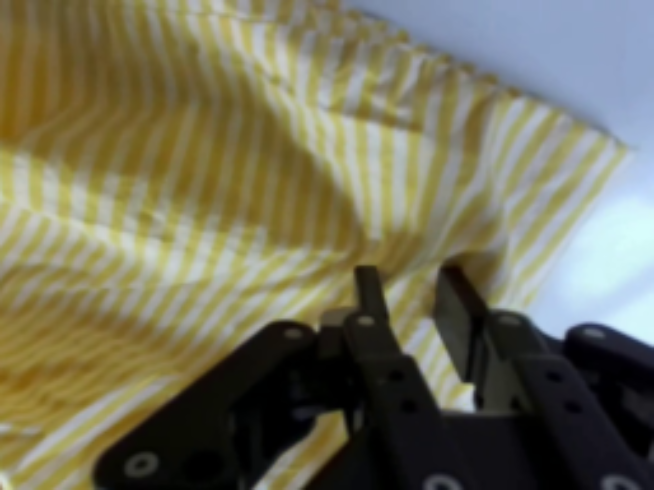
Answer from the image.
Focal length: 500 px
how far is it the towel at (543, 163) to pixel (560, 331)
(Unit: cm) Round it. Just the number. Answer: 7
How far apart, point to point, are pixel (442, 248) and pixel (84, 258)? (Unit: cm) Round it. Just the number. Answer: 14
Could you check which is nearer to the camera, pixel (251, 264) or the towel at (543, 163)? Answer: towel at (543, 163)
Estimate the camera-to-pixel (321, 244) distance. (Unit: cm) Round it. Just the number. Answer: 18
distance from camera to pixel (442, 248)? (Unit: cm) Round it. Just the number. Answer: 17
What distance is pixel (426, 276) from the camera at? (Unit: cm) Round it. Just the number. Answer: 17
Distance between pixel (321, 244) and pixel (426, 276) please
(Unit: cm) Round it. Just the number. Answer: 4
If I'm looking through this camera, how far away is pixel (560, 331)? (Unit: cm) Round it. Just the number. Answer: 19
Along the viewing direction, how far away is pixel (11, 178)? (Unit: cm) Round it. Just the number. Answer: 18
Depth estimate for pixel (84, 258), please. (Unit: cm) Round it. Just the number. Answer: 20
